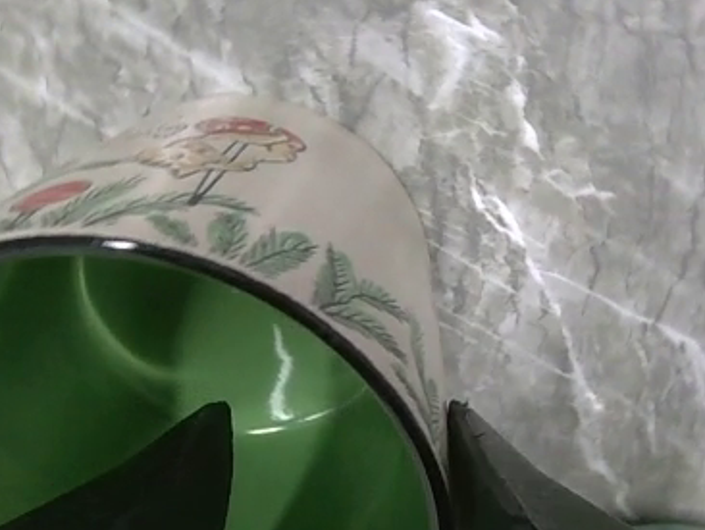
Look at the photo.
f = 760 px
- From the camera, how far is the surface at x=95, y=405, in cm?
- I'd estimate 19.2cm.
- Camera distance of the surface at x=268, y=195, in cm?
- It's about 12.3cm away.
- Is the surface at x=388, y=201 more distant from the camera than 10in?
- no
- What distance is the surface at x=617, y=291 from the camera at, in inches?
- 8.3in.
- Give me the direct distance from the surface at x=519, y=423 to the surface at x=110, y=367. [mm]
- Best guess: 121mm.
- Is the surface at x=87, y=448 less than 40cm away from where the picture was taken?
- yes
